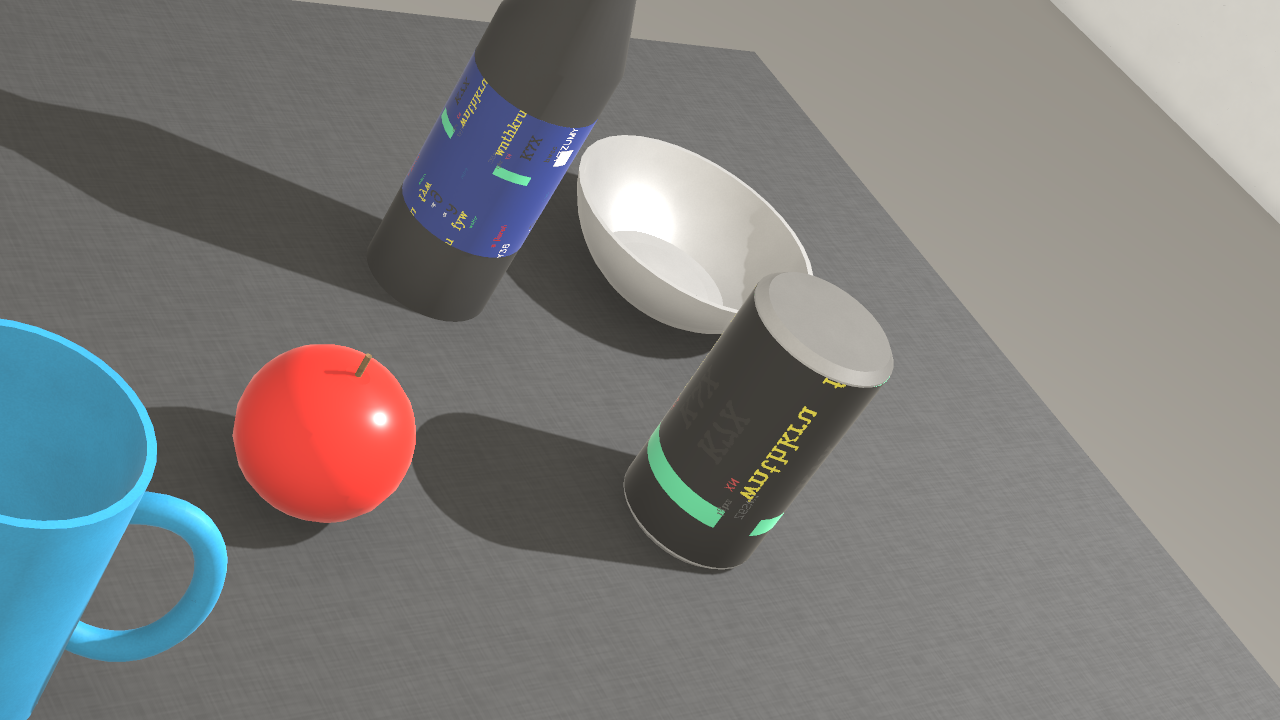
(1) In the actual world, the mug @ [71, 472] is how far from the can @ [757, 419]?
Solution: 28.8cm
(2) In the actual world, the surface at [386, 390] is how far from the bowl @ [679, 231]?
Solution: 33.1cm
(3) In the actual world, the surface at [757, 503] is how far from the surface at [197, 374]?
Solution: 23.4cm
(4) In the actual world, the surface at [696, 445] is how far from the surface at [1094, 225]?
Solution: 285.3cm
